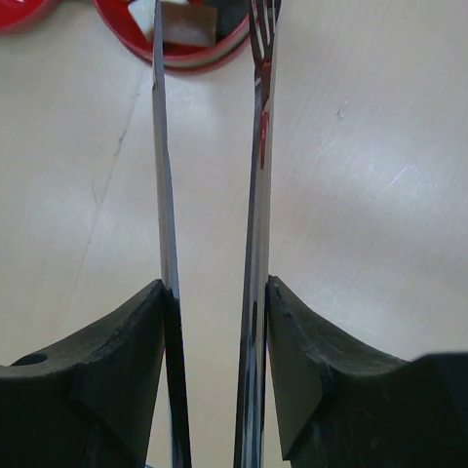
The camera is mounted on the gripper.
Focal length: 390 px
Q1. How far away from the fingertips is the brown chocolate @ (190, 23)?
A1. about 160mm

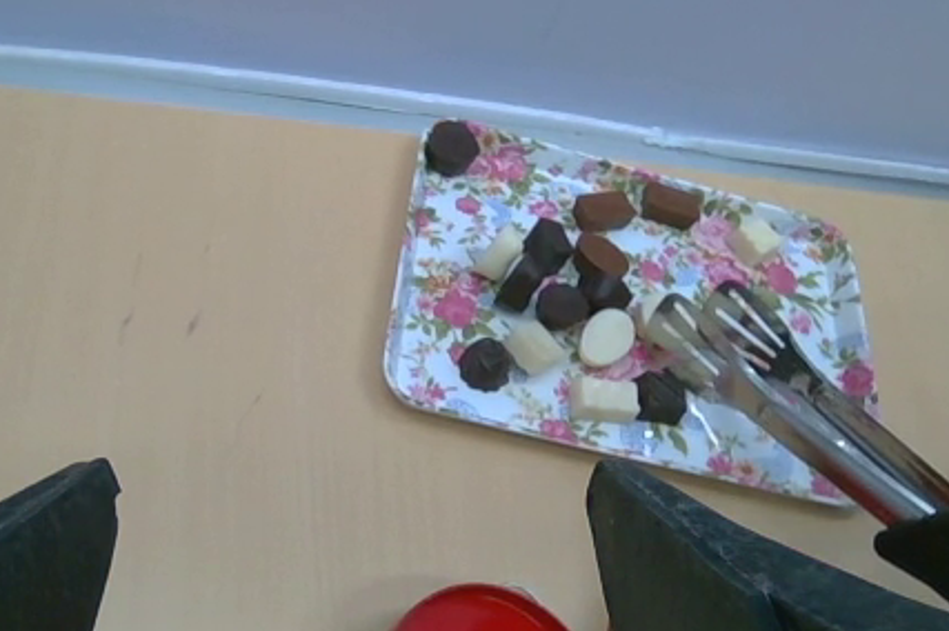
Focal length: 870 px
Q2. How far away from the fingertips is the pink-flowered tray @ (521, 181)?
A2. about 438mm

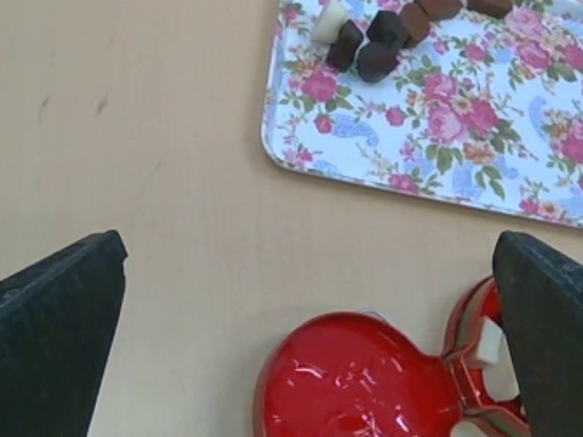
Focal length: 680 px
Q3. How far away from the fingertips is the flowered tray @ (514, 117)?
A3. about 392mm

